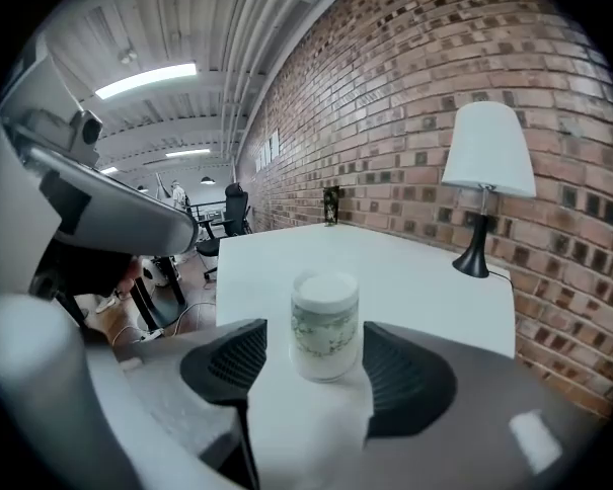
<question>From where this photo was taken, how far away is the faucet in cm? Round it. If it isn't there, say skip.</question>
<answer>skip</answer>
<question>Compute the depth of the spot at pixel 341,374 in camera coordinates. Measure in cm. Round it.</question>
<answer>Around 12 cm</answer>
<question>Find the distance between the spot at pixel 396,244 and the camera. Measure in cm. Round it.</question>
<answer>Around 47 cm</answer>
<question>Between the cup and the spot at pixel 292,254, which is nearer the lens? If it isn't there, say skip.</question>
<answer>The cup</answer>
